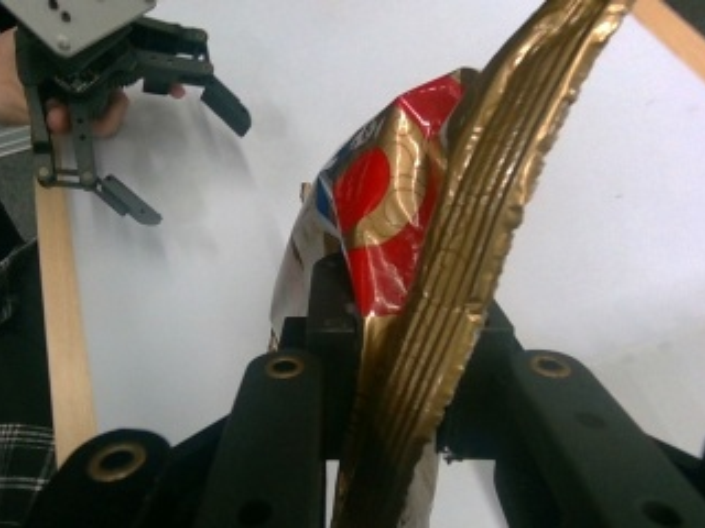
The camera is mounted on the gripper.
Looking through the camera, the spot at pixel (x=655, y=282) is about 30.9 cm away.
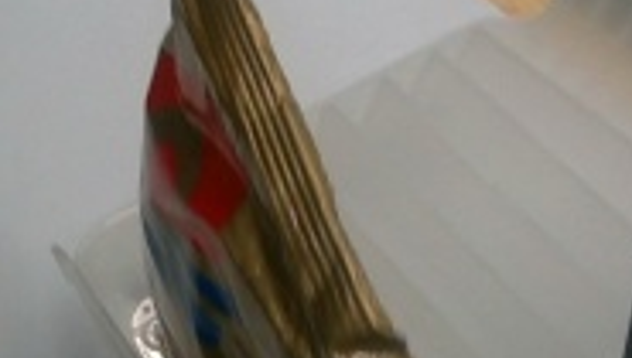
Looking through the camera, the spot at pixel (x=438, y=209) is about 31.2 cm away.
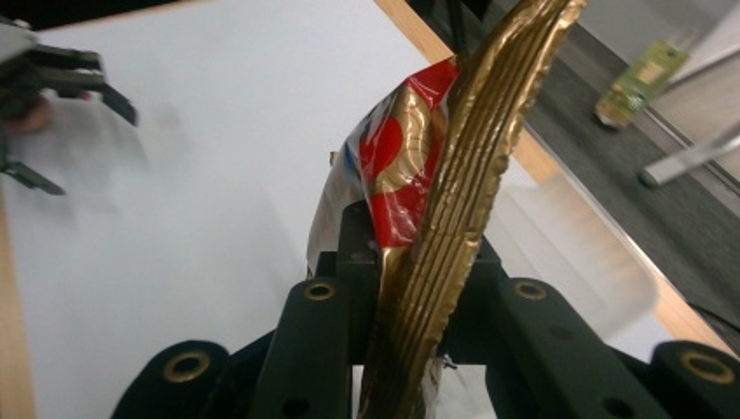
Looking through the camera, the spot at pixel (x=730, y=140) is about 128.3 cm away.
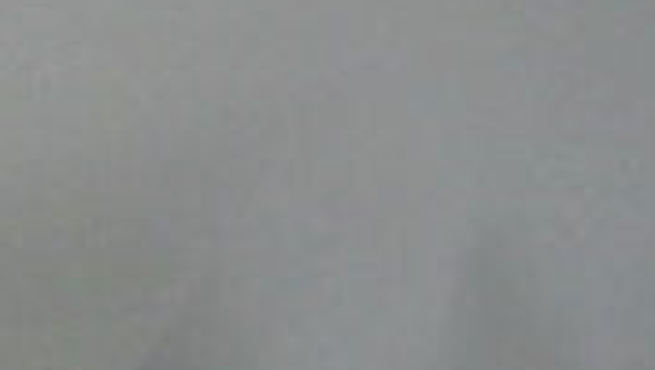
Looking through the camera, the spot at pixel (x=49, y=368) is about 13.3 cm away.
